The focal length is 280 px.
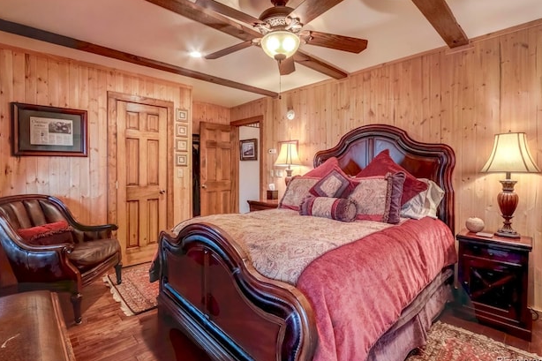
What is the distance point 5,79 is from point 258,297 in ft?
11.4

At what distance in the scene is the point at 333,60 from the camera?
10.5 feet

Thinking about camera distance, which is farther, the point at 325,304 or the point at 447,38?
the point at 447,38

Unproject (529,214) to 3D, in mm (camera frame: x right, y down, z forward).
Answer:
(2293, 306, 2444)

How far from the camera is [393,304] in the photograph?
4.98 feet

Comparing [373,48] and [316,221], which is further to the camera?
[373,48]

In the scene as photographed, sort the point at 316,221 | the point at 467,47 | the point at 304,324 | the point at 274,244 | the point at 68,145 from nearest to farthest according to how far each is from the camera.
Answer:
the point at 304,324
the point at 274,244
the point at 316,221
the point at 467,47
the point at 68,145

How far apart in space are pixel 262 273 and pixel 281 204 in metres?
1.76

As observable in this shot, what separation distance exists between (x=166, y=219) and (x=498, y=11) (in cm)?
430

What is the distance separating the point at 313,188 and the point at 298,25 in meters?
1.53

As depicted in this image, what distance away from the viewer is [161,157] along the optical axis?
3.97m

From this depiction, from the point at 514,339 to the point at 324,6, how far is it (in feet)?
9.04

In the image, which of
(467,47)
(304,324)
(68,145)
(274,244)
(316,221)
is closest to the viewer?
(304,324)

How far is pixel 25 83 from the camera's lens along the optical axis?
116 inches

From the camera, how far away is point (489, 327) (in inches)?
88.4

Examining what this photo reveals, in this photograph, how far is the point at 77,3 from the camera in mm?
2115

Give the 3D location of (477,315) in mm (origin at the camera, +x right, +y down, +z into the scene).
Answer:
(1722, 1129, 2301)

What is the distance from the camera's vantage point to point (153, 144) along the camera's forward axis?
3897mm

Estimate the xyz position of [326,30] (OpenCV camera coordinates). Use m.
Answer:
(0.50, -1.36, 2.49)

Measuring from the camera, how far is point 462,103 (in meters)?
2.79

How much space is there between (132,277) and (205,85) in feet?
9.36

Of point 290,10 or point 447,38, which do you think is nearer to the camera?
point 290,10

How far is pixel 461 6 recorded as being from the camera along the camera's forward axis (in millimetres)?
2160
